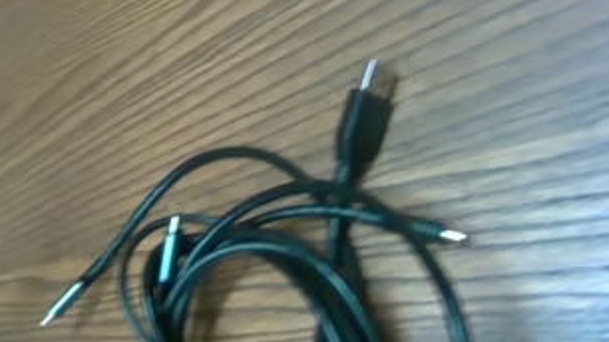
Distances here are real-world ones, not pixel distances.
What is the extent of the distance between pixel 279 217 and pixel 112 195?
0.118 meters

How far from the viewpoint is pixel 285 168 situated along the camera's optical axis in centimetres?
28.1

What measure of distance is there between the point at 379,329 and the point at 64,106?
0.767 ft

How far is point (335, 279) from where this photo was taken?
23.5 centimetres

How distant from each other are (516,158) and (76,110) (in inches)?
9.60

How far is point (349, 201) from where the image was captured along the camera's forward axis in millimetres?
256

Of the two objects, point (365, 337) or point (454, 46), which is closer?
point (365, 337)

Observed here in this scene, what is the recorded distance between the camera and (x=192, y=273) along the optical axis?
0.841 ft

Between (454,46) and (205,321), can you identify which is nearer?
(454,46)

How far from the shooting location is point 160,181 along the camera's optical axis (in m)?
0.317

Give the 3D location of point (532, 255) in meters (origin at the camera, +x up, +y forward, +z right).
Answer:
(-0.027, 0.226, 0.071)

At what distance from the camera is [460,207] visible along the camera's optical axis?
24.0cm

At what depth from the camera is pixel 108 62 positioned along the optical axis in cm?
36.0

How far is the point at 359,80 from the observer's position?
0.895ft

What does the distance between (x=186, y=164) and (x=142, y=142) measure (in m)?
0.038

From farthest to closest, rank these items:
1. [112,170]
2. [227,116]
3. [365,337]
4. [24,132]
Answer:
[24,132] > [112,170] > [227,116] > [365,337]

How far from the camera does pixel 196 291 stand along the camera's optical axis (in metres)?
0.289

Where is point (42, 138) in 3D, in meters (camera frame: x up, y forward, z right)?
(0.020, 0.379, -0.161)

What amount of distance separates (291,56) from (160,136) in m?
0.082

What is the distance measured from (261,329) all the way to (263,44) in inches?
5.05

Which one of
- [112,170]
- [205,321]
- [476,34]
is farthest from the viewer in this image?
[112,170]

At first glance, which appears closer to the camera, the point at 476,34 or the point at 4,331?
the point at 476,34

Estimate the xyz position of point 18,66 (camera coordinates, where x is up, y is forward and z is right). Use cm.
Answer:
(7.1, 41.1, -19.3)
